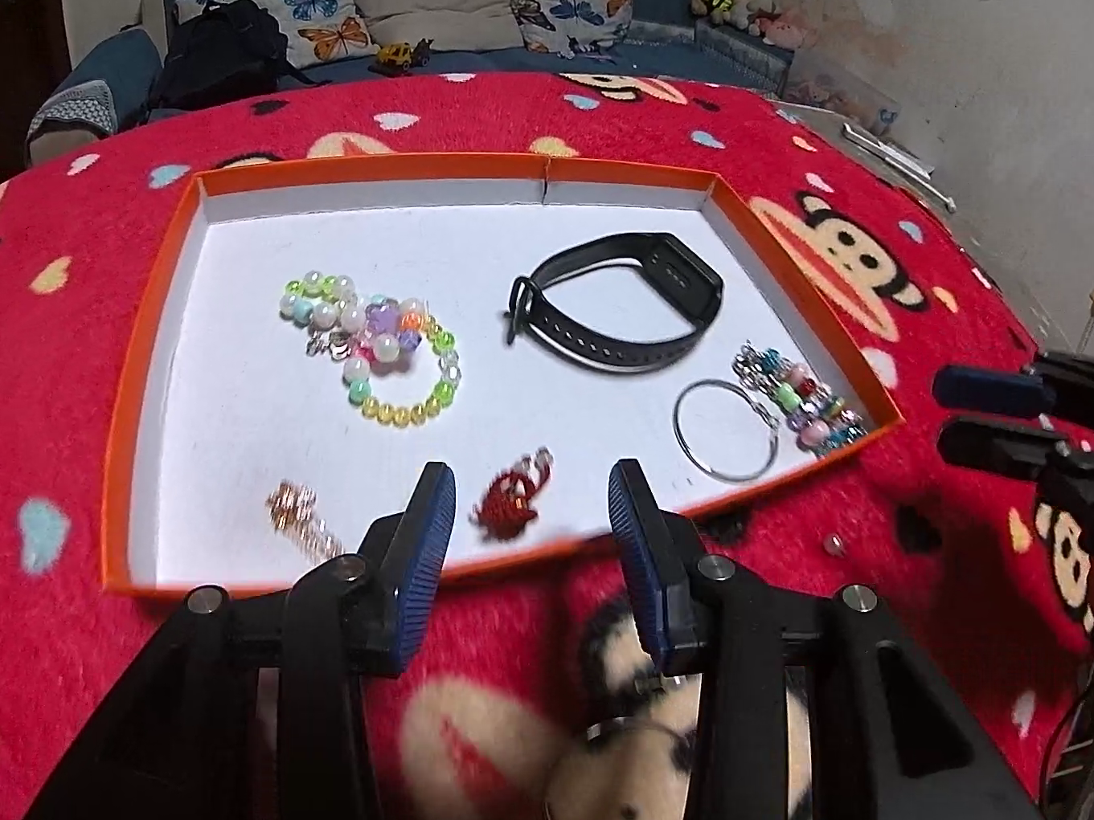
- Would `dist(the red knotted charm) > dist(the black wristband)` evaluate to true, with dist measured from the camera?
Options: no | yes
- no
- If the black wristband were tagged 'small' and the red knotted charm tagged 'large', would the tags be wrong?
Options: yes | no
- yes
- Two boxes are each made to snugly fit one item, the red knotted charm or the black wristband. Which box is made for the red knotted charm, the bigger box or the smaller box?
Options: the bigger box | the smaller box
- the smaller box
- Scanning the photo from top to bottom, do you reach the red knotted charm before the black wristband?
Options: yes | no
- no
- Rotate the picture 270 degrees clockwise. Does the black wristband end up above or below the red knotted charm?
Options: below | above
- above
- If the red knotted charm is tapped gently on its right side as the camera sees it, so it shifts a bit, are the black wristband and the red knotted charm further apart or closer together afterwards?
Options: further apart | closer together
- further apart
